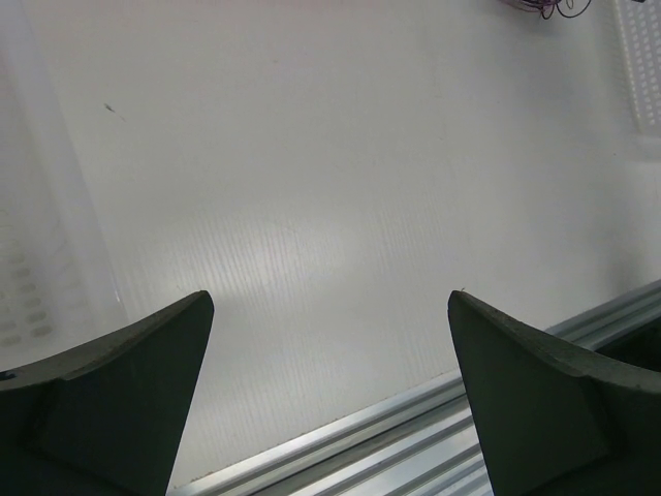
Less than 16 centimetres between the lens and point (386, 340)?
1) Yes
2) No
2
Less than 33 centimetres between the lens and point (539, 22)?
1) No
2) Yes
1
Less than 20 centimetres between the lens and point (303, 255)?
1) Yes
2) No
2
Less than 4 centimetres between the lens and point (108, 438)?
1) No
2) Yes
1
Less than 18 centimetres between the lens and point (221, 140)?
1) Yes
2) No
2
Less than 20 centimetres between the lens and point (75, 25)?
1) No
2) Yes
1
